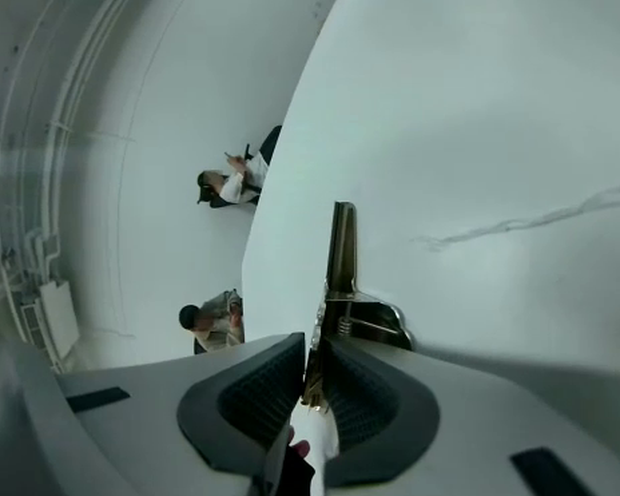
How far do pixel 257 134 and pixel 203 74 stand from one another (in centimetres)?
96.6

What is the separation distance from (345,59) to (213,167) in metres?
2.273

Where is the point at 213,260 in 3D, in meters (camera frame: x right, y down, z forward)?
(-1.165, 0.156, 2.310)

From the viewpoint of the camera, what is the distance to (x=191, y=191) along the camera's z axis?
79.34 inches

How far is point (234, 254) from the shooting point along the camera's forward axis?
2396mm

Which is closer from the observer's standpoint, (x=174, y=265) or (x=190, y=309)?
(x=190, y=309)

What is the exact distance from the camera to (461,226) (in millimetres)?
77

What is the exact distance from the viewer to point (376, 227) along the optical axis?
0.420 ft

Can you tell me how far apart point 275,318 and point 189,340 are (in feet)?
9.541

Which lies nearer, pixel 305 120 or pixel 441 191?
pixel 441 191

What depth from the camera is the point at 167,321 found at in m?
2.261

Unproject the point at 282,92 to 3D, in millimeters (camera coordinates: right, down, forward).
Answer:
(-351, -1899, 2066)

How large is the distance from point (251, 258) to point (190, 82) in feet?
8.101

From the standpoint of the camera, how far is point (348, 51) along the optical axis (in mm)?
177

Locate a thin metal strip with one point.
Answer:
[342,253]

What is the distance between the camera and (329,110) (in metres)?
0.206

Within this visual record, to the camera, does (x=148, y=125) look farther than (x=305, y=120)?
Yes

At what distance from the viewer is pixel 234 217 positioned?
2.281m
